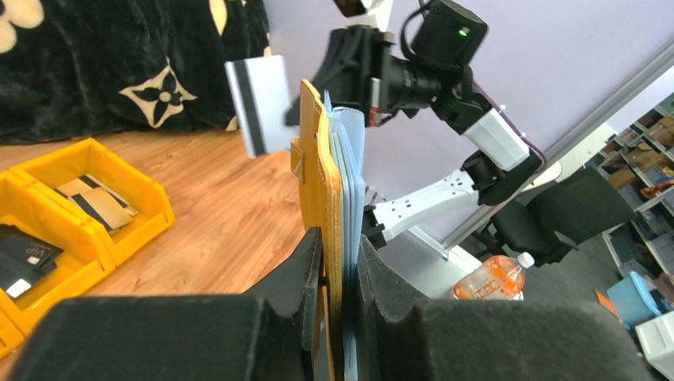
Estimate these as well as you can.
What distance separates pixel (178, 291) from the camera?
530 mm.
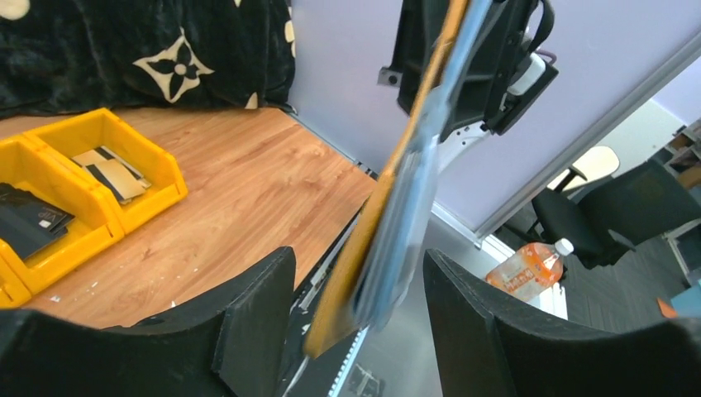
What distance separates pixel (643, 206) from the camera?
2172 mm.
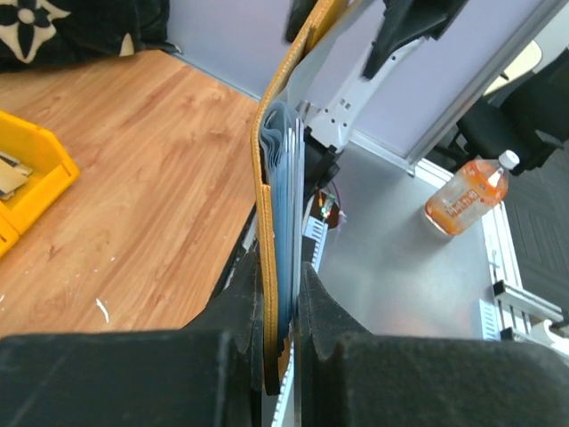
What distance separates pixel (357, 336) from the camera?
35 mm.
